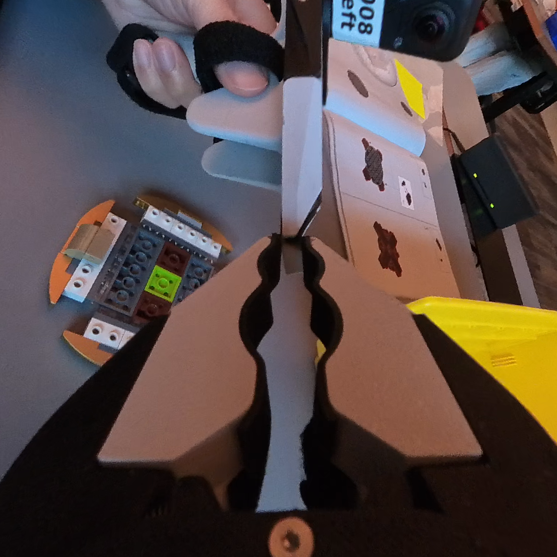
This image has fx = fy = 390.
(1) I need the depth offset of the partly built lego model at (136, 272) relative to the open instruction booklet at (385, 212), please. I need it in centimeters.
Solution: -18.1
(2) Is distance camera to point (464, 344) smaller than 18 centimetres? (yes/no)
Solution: No
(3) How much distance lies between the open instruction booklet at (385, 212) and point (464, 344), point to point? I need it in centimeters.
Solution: 14.8
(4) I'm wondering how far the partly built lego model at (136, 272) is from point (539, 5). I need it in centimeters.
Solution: 268.7
